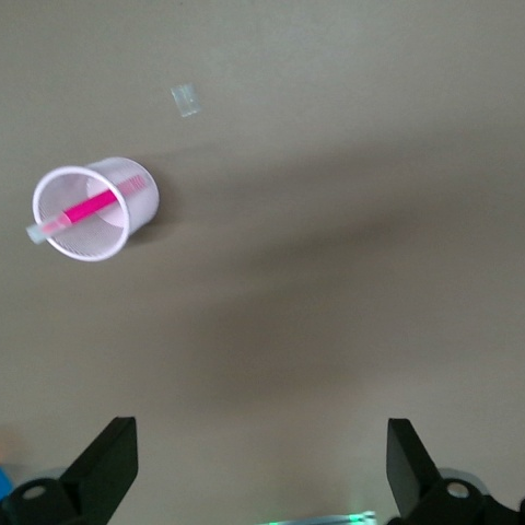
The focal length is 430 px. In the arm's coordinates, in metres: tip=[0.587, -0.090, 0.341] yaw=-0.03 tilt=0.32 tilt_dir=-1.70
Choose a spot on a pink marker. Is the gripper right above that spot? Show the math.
Pink marker: at (50, 226)
Spot straight below the gripper: (291, 201)
Offset right in the picture ≈ -0.223 m
Offset up in the picture ≈ 0.004 m
Picture right, in the arm's axes = (cos(yaw), sin(yaw)) = (cos(-0.03), sin(-0.03)) = (1.000, -0.030)
Picture up, in the arm's axes = (-sin(yaw), cos(yaw)) = (0.030, 1.000)
Move = offset right · picture right + offset up · picture up = -0.223 · (1.000, -0.030) + 0.004 · (0.030, 1.000) = (-0.223, 0.011) m
Goal = tip + move = (0.587, -0.090) + (-0.223, 0.011) = (0.364, -0.079) m
Distance to move = √((-0.223)² + 0.011²) = 0.223 m
Lined up (within 0.02 m)? 0.223 ≥ 0.02, so no
